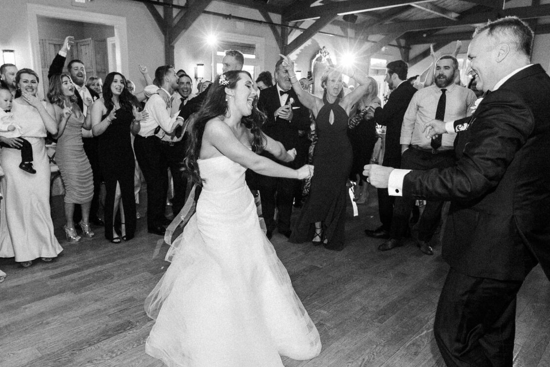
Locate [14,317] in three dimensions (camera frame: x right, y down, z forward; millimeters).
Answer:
(-1703, 873, 2612)

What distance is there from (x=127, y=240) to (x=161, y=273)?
98 cm

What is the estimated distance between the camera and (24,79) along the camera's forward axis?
333cm

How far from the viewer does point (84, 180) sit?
4.01 metres

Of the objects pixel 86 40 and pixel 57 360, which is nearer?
pixel 57 360

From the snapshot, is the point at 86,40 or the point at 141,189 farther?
the point at 86,40

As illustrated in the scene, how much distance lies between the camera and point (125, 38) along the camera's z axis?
774cm

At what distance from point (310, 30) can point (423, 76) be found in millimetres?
6463

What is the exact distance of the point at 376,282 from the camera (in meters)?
3.48

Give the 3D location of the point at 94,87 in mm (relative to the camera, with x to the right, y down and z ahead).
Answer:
(-2124, -1124, 4859)

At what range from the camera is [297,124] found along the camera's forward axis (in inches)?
173

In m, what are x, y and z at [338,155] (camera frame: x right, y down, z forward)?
(0.57, -0.25, 3.99)

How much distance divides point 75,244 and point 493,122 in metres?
3.77

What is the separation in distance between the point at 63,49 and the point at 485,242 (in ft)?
11.9

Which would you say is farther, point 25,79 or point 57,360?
point 25,79

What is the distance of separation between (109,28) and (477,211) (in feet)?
36.7

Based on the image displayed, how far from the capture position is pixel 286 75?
415 cm

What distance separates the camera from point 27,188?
3358mm

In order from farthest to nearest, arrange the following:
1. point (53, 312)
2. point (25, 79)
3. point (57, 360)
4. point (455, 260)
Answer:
point (25, 79), point (53, 312), point (57, 360), point (455, 260)

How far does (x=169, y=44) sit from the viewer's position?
8449 mm

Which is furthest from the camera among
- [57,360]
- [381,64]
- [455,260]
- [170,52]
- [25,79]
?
[381,64]

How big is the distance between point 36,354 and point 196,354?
3.14 feet

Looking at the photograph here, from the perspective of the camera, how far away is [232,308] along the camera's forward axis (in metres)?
2.09
